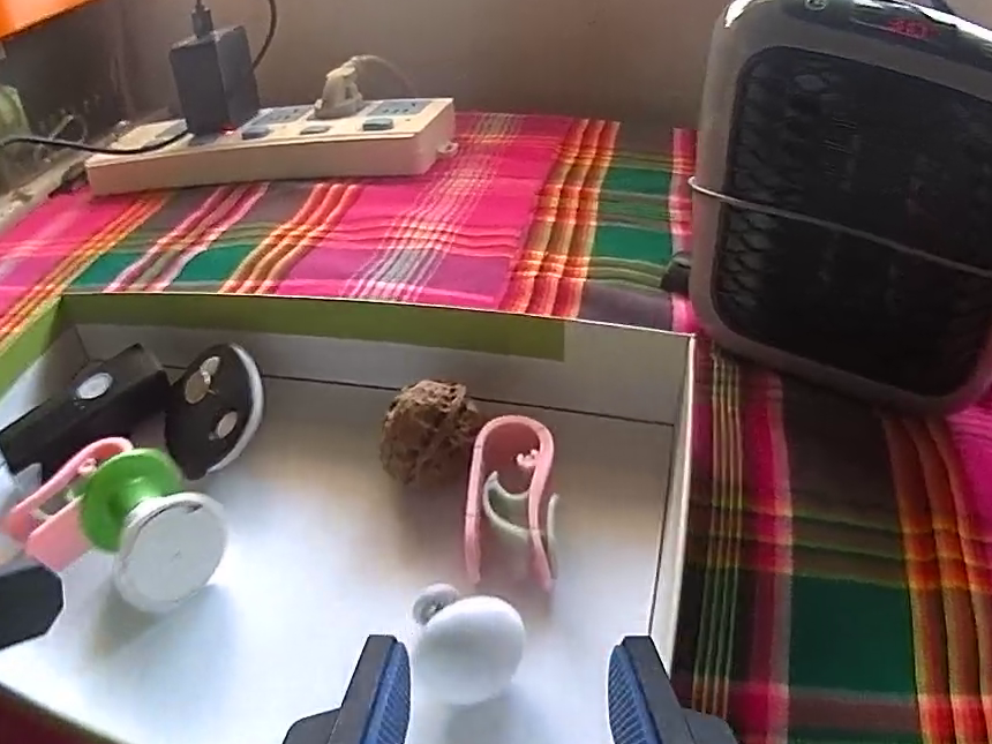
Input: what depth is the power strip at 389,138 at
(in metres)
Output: 0.355m
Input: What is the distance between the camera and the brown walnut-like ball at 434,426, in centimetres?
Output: 18.8cm
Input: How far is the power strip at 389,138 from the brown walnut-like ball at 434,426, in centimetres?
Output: 24.4cm
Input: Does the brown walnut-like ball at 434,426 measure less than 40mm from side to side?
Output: Yes
